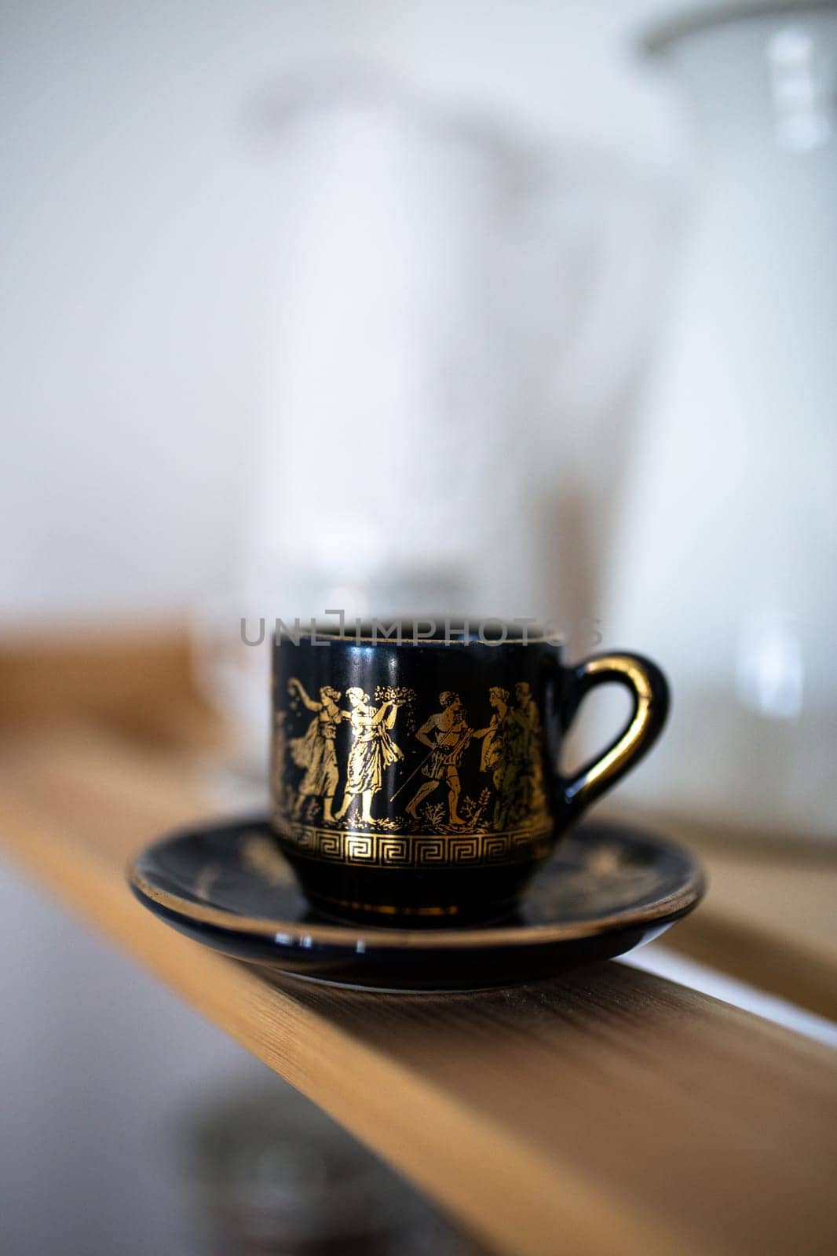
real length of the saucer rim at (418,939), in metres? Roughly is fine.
My estimate is 0.10 m.
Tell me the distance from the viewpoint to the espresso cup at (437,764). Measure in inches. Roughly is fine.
Somewhere near 12 in.
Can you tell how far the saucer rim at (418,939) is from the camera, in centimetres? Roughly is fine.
About 27 cm.
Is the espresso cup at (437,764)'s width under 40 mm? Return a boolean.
false
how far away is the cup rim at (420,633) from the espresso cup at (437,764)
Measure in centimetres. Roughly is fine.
About 5 cm, straight-line.
